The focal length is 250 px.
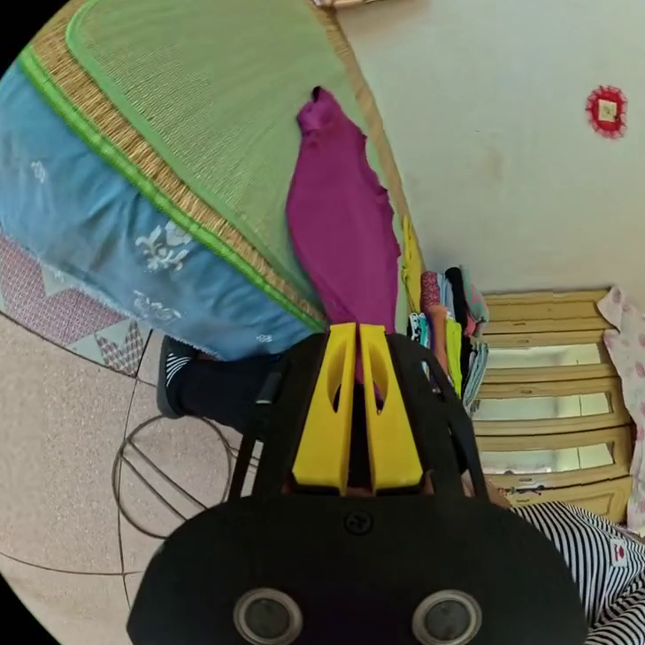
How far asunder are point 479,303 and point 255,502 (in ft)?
5.074

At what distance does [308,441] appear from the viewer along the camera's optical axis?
0.070 meters

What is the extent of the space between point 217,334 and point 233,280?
142mm

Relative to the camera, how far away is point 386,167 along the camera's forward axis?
88.5 cm

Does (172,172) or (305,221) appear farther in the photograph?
(305,221)

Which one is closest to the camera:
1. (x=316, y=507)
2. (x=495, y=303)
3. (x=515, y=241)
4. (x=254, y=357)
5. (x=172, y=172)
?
(x=316, y=507)

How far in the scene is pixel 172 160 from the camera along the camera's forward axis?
174mm

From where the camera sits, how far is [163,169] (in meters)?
0.168

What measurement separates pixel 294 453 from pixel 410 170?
4.345 feet

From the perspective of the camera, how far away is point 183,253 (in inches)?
8.43

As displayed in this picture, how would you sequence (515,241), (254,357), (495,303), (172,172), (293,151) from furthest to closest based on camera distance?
(495,303), (515,241), (254,357), (293,151), (172,172)

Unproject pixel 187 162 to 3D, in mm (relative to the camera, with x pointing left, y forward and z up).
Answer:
(130, 188, 147)

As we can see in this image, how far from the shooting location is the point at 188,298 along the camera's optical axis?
27.9cm

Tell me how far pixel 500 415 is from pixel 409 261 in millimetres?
1389

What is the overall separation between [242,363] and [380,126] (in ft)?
3.391

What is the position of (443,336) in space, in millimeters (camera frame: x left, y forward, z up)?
(-507, 956, -56)

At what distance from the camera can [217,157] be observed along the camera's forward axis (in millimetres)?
220

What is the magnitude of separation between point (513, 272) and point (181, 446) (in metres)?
2.154

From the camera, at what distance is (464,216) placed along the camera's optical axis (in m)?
1.185

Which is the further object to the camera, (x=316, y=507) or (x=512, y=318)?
(x=512, y=318)

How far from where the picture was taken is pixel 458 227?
1.270 metres

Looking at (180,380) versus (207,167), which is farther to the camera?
(180,380)

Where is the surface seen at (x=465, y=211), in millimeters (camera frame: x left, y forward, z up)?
(-770, 1147, 635)
